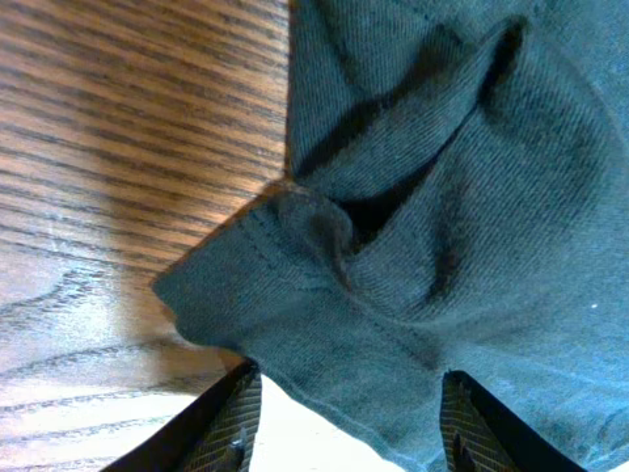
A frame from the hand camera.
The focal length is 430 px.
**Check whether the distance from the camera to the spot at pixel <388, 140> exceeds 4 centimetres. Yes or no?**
yes

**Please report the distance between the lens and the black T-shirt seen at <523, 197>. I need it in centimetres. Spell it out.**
eight centimetres

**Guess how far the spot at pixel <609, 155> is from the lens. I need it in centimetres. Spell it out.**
eight centimetres

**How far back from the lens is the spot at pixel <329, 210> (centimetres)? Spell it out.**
eight centimetres

